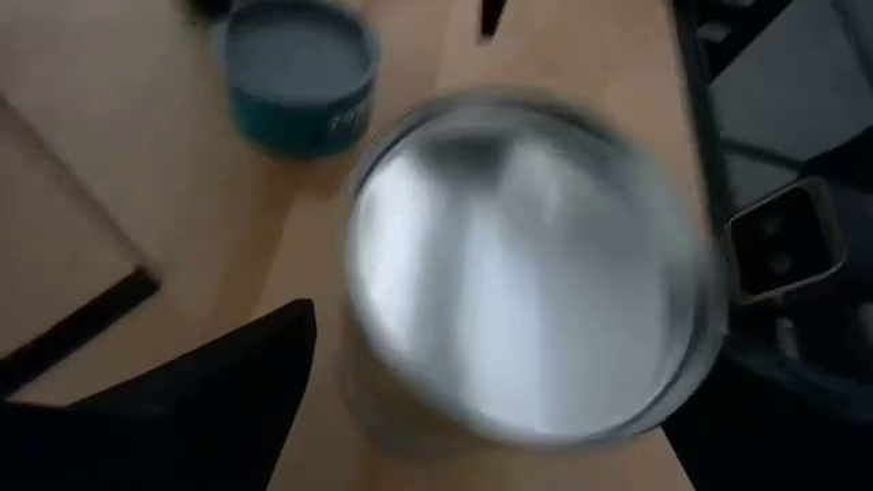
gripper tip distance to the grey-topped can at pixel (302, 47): 15.3 cm
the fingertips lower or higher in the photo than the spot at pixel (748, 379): higher
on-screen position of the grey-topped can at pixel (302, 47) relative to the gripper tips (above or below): above
